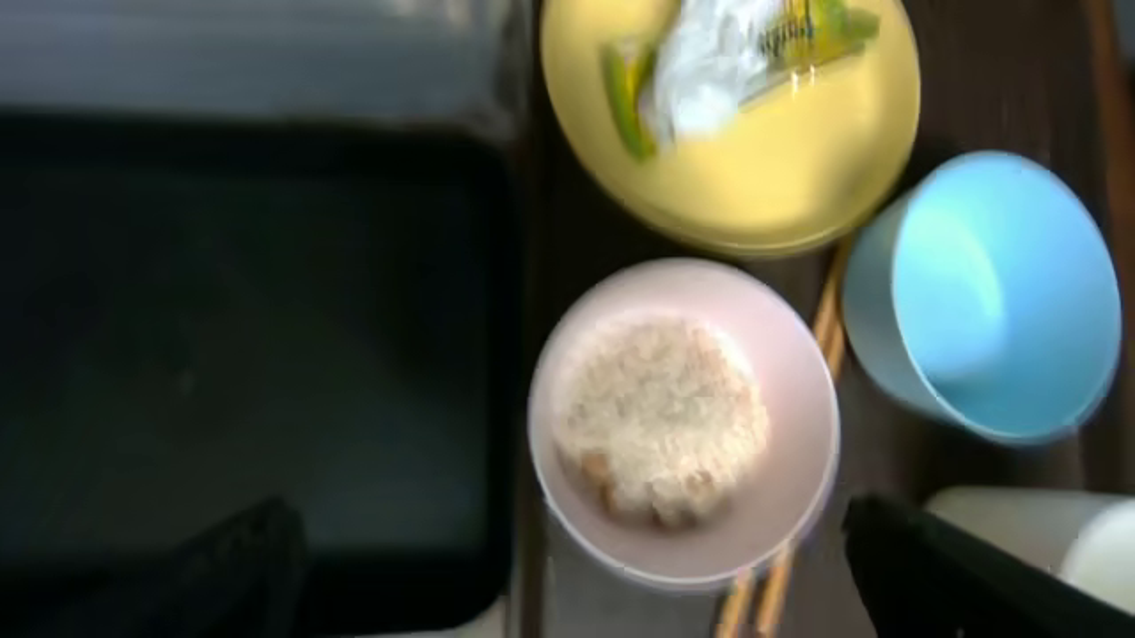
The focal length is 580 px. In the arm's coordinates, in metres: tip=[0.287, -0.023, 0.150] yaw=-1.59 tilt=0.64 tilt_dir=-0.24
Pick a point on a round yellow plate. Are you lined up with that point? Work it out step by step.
Round yellow plate: pixel (754, 192)
Going straight down, the gripper lands at: (511, 458)
Gap right in the image ≈ 0.114 m
Gap up in the image ≈ 0.126 m
Image right, in the arm's axes = (cos(yaw), sin(yaw)) = (cos(-1.59), sin(-1.59)) = (-0.019, -1.000)
Image up, in the arm's axes = (-sin(yaw), cos(yaw)) = (1.000, -0.019)
Move = gap right × image right + gap up × image up = 0.114 × (-0.019, -1.000) + 0.126 × (1.000, -0.019) = (0.124, -0.116) m
New position = tip + move = (0.287, -0.023) + (0.124, -0.116) = (0.411, -0.139) m
Distance to move = √(0.124² + (-0.116)²) = 0.170 m
Lined up (within 0.02 m)? 0.170 ≥ 0.02, so no
